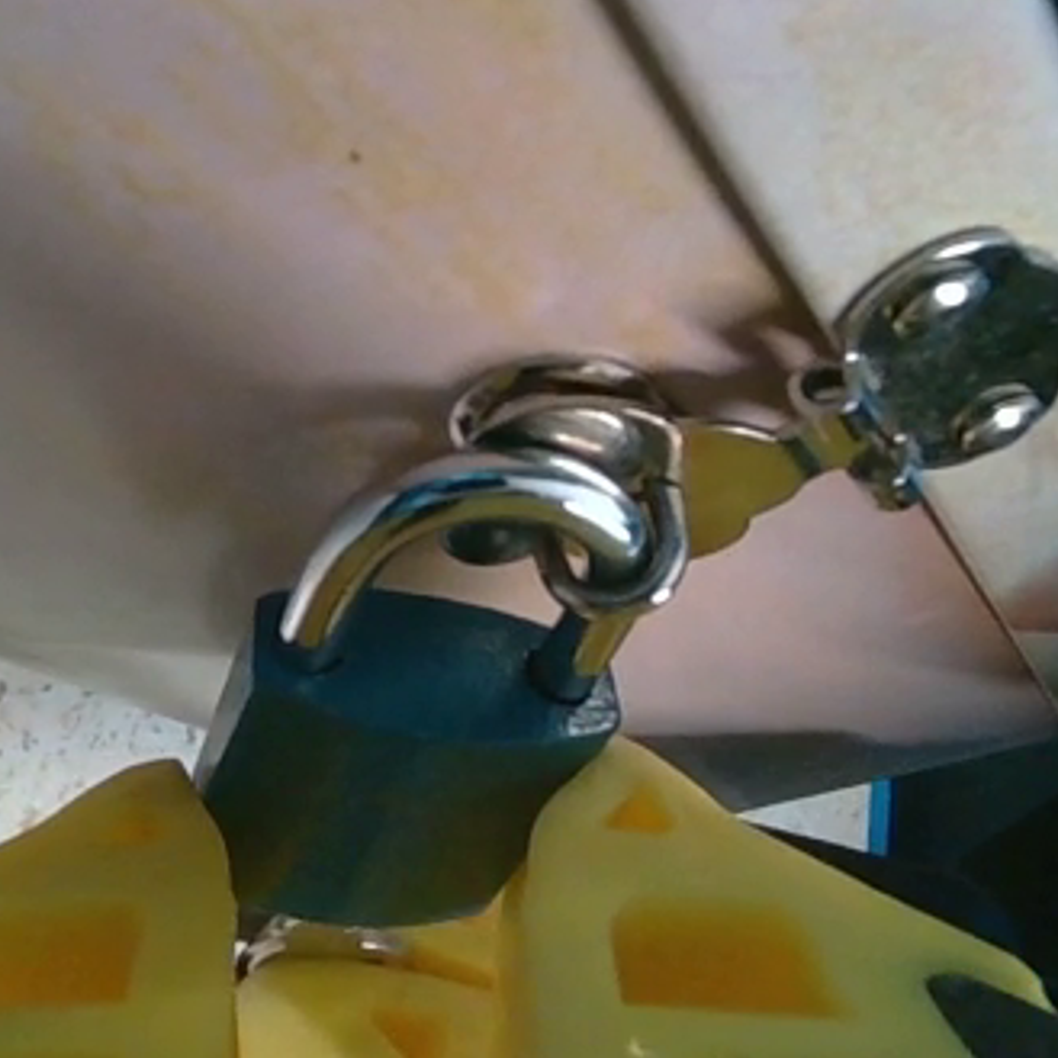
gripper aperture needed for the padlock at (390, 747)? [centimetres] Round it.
about 2 centimetres
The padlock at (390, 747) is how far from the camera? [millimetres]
about 76 millimetres
